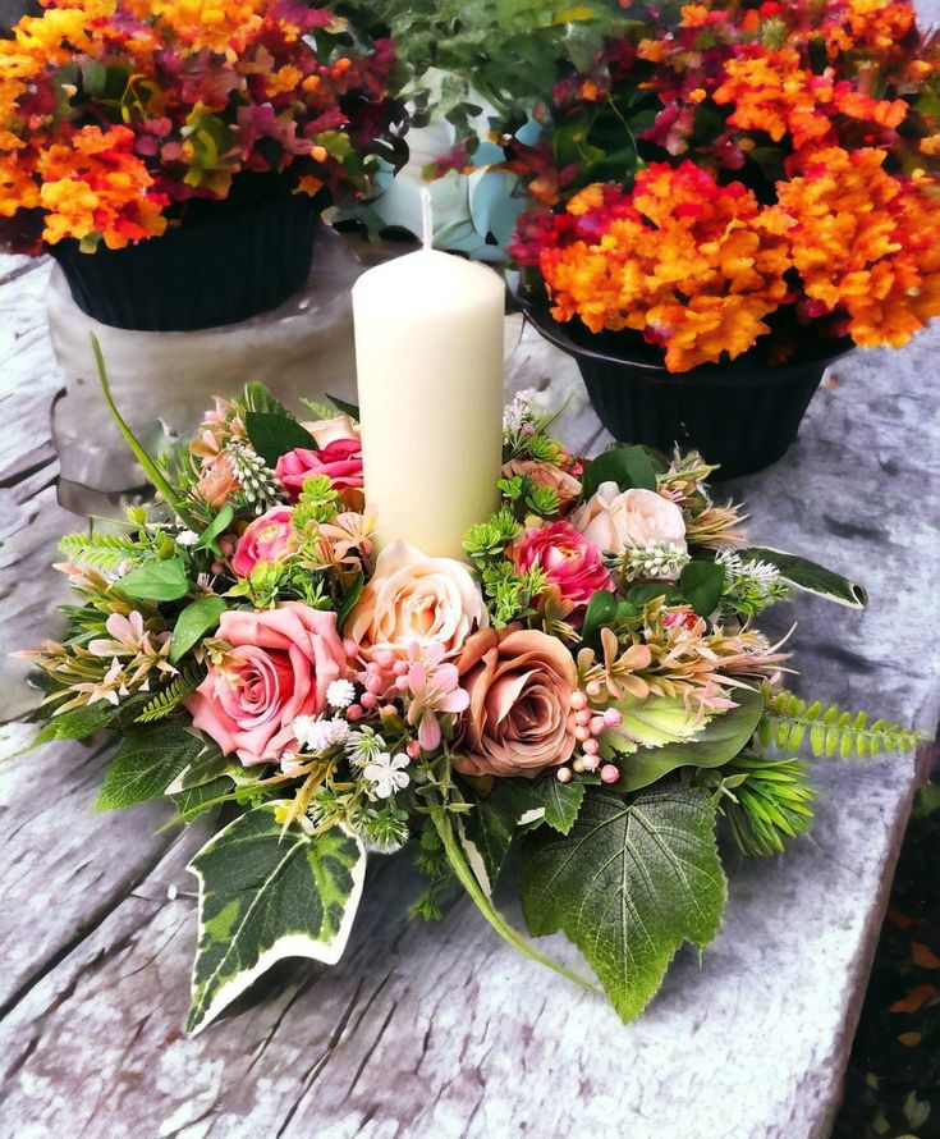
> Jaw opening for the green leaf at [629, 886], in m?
~0.085m
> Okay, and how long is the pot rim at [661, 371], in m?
~0.182m
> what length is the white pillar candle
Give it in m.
~0.129m
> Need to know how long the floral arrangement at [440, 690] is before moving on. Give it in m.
~0.372m
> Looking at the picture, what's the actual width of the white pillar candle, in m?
~0.059m
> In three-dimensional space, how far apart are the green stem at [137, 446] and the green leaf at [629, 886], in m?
~0.290m
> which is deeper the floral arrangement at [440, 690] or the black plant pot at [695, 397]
the black plant pot
